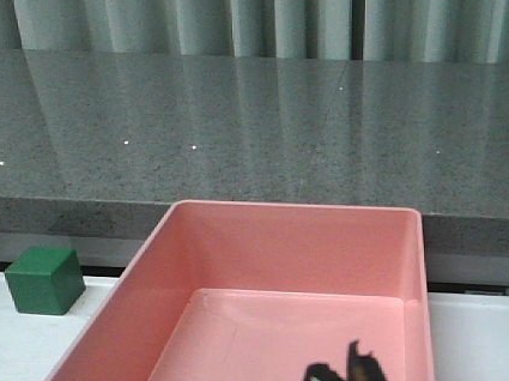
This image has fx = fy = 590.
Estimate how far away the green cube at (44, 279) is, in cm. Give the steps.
Actual size ≈ 6.6 cm
Endpoints: (44, 247), (44, 313)
Size in pixels = 313 − 247 = 66 px
Depth = focal length × actual size ÷ size in pixels = 590 × 6.6 ÷ 66 = 59.0 cm
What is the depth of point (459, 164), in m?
0.689
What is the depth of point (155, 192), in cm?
61.7
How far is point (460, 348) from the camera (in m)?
0.548
